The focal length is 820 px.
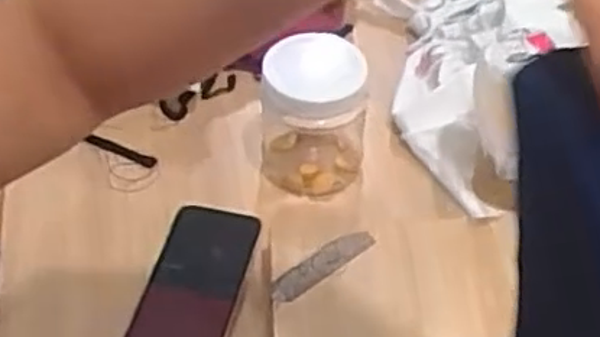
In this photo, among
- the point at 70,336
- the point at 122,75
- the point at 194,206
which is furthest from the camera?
the point at 194,206

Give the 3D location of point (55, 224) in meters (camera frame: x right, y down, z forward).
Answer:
(-0.209, 0.049, 0.726)

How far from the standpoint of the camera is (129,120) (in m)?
0.825

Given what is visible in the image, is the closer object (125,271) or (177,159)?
(125,271)

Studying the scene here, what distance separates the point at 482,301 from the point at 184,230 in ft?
0.862

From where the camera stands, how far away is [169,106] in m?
0.833

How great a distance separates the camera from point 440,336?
0.638 metres

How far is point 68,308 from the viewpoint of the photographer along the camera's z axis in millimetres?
667

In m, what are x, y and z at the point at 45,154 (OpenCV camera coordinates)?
(-0.113, -0.006, 0.378)

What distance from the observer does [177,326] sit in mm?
656

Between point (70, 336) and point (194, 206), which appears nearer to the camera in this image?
point (70, 336)

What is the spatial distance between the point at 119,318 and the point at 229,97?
276 millimetres

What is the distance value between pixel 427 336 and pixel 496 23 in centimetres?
37.8

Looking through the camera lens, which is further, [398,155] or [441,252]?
[398,155]

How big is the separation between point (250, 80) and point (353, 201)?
0.610 ft

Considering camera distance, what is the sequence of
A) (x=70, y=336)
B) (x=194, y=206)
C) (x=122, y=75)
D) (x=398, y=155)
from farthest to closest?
(x=398, y=155), (x=194, y=206), (x=70, y=336), (x=122, y=75)

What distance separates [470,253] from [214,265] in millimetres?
217

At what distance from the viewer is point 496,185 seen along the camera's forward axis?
2.554 feet

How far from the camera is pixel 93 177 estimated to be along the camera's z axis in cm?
77.7

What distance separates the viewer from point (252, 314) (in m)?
0.652

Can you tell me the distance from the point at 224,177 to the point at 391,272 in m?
0.203

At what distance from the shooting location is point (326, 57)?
727 mm

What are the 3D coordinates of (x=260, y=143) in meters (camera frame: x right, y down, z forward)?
(-0.037, -0.024, 0.804)
